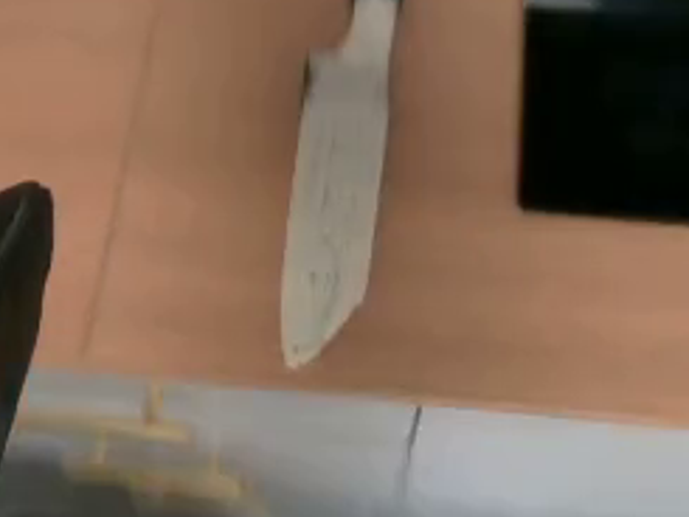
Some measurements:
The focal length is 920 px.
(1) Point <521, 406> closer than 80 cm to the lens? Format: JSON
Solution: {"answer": true}
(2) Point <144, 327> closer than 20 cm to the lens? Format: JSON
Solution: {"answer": false}
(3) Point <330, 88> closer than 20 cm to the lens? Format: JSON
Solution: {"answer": false}
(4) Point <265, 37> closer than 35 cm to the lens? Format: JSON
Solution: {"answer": false}
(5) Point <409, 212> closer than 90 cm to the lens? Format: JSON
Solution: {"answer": true}
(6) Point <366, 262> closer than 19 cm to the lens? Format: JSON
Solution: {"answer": false}
